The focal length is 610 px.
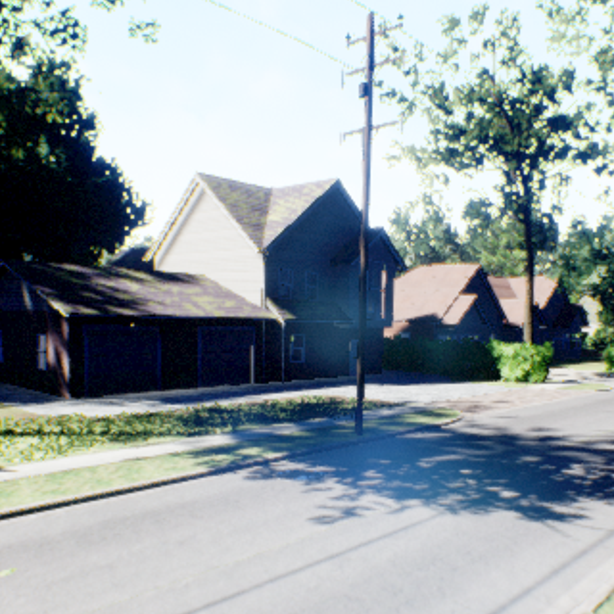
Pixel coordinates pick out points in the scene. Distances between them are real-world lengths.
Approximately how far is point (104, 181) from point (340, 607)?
2362 inches

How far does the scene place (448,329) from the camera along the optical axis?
4346 cm

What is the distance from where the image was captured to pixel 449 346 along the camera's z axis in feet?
126

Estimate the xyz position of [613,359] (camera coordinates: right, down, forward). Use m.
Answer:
(22.75, 4.00, 43.60)

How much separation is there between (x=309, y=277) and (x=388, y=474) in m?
31.0

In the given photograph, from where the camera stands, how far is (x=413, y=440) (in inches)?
712

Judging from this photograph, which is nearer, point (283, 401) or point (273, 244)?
point (283, 401)

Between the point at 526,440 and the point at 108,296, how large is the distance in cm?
1854

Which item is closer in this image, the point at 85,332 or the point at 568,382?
the point at 85,332

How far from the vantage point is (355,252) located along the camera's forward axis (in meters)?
35.5

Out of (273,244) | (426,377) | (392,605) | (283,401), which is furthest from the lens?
(426,377)

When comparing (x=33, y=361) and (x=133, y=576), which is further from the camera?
(x=33, y=361)

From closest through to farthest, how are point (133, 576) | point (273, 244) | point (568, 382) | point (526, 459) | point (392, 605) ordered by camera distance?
point (392, 605)
point (133, 576)
point (526, 459)
point (273, 244)
point (568, 382)

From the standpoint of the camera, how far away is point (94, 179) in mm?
59960

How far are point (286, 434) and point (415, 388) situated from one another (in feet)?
48.2

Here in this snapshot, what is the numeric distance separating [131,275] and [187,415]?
1218 cm

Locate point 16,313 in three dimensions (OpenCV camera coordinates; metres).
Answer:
(-13.13, 0.53, 29.45)

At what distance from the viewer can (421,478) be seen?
537 inches

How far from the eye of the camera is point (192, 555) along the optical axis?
913cm

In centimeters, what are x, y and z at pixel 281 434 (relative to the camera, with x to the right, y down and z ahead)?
(-73, 391, 1822)

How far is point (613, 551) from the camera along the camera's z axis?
9.23 metres

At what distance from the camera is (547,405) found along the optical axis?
2569cm

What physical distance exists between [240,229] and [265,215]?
3.23 meters
